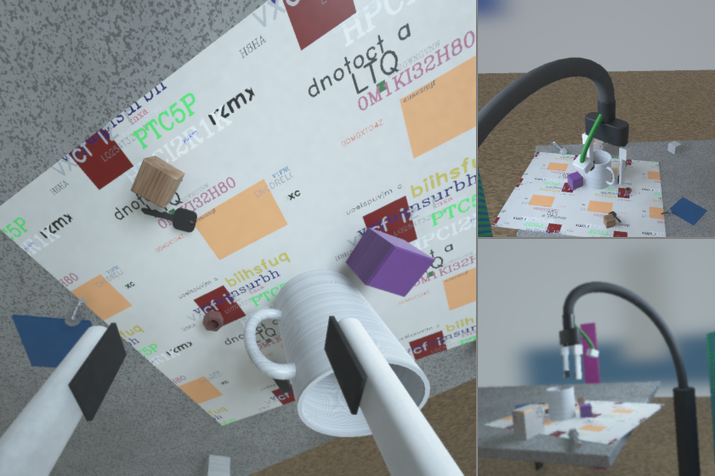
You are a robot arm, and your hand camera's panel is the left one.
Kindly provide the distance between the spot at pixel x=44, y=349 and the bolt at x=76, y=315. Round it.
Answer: Around 3 inches.
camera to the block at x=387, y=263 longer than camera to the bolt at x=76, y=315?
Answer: No.
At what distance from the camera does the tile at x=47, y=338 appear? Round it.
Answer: Around 10 inches.
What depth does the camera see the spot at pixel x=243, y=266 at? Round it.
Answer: Around 9 inches.
